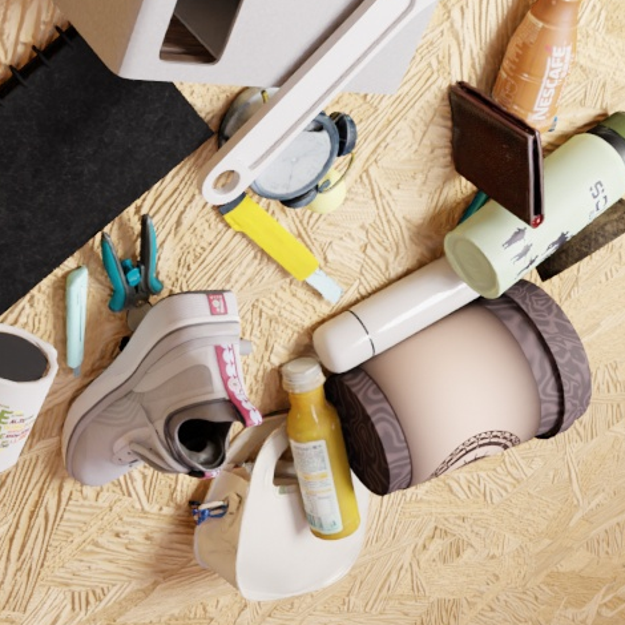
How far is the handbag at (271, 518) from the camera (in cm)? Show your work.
Edge pixels: (229, 445), (356, 559)
Real size across the view ≈ 17.9 cm
Apparent size = √((356 - 229)² + (559 - 445)²) = 171 px
Focal length ≈ 1220 px
Distance = focal length × real size / apparent size = 1220 × 17.9 / 171 = 127.7 cm
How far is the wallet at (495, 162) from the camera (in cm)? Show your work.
Edge pixels: (453, 83), (536, 227)
Real size across the view ≈ 14.6 cm
Apparent size = √((536 - 453)² + (227 - 83)²) = 166 px
Distance = focal length × real size / apparent size = 1220 × 14.6 / 166 = 107.3 cm
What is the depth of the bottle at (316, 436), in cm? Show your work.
Edge pixels: (296, 358), (338, 539)
Real size across the view ≈ 18.4 cm
Apparent size = √((338 - 296)² + (539 - 358)²) = 186 px
Distance = focal length × real size / apparent size = 1220 × 18.4 / 186 = 120.7 cm
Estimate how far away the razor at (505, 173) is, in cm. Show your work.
Edge pixels: (510, 114), (510, 213)
Real size across the view ≈ 9.5 cm
Apparent size = 213 - 114 = 99 px
Distance = focal length × real size / apparent size = 1220 × 9.5 / 99 = 117.1 cm
